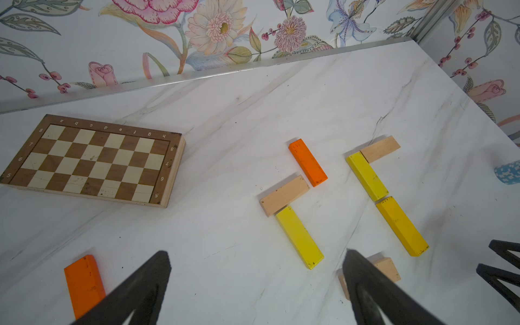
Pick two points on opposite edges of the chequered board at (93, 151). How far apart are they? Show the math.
Actual size ≈ 12.3 cm
Edge pixels: (87, 195), (97, 122)
Size in the image = √((97 - 87)² + (195 - 122)²) = 74 px
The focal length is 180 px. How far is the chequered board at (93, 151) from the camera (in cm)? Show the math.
Distance = focal length × actual size / size in the image = 180 × 12.3 / 74 = 29.9 cm
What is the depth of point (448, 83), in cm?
49.5
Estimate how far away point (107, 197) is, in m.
0.273
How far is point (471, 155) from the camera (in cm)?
40.1
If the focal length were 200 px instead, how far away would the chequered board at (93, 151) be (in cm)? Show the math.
Distance = focal length × actual size / size in the image = 200 × 12.3 / 74 = 33.2 cm
